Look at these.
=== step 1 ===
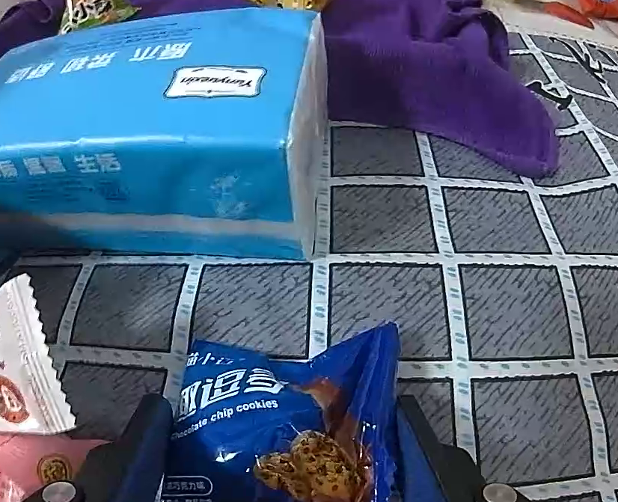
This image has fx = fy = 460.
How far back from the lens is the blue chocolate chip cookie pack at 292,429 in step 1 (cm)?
Its depth is about 9.4 cm.
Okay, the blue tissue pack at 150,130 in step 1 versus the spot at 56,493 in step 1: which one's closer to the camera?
The spot at 56,493 in step 1 is the nearer one.
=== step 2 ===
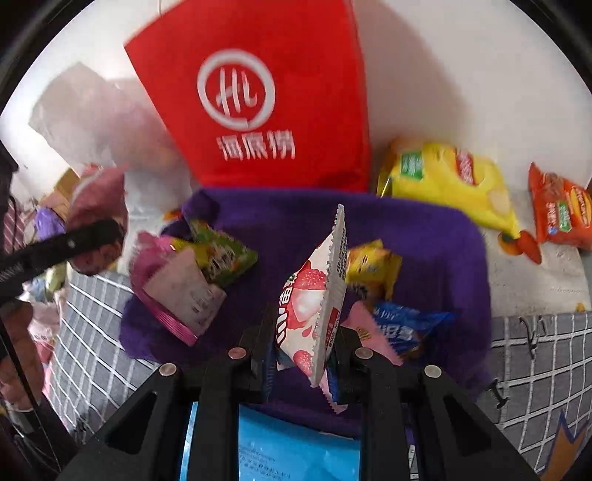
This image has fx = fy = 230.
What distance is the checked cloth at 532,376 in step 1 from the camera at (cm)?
I'd estimate 12.2 cm.
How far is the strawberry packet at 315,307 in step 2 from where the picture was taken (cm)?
It's roughly 8.6 cm from the lens.
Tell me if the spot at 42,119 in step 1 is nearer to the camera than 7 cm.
No.
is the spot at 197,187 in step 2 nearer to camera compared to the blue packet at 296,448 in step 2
No.
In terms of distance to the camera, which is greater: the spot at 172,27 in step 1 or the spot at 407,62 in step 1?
The spot at 407,62 in step 1.
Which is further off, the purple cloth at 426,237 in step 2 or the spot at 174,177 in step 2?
The spot at 174,177 in step 2 is more distant.
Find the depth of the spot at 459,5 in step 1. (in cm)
19.6 cm from the camera.
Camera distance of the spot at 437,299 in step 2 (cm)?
Looks like 16.8 cm.
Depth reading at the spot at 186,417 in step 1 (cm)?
Estimated at 9.9 cm.
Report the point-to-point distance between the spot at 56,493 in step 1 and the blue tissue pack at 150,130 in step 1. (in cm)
They're about 9.1 cm apart.
